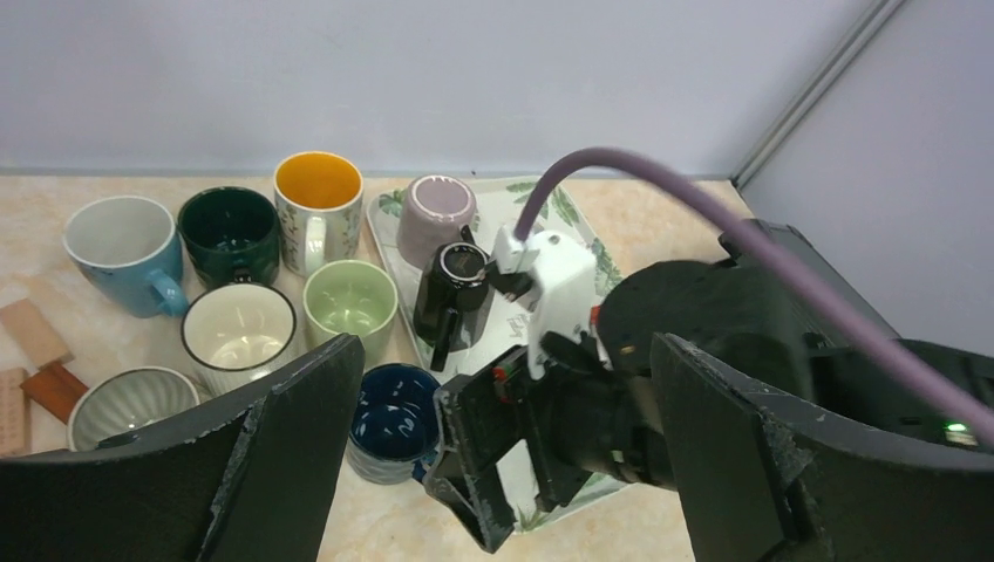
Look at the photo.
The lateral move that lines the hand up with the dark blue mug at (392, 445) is 10.9 centimetres to the left.
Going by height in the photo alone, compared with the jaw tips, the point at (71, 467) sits lower.
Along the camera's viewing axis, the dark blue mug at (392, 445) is 48.6 centimetres out.
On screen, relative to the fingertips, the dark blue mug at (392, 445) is lower.
